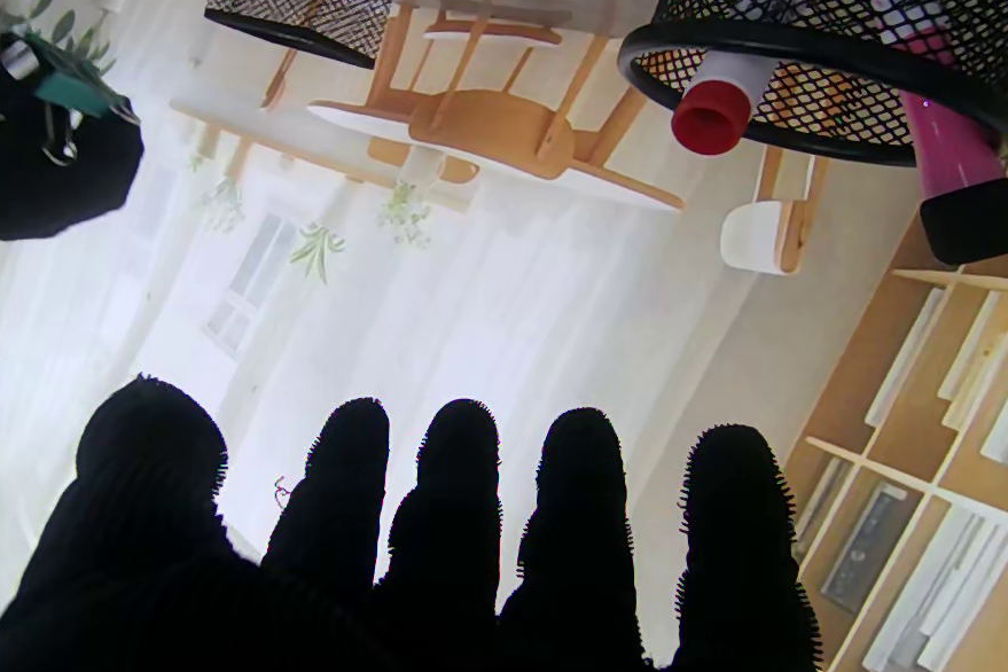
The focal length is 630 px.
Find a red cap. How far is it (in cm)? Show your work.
Location: (710, 116)
Opposite edges: (684, 98), (740, 137)
Apparent size = sqrt((740 - 684)**2 + (137 - 98)**2) = 68 px
Real size ~ 1.4 cm
Distance from the camera = focal length * real size / apparent size = 630 * 1.4 / 68 = 13.0 cm
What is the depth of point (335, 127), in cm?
64.8
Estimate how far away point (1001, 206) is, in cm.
13.0
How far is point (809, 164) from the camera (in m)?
0.403
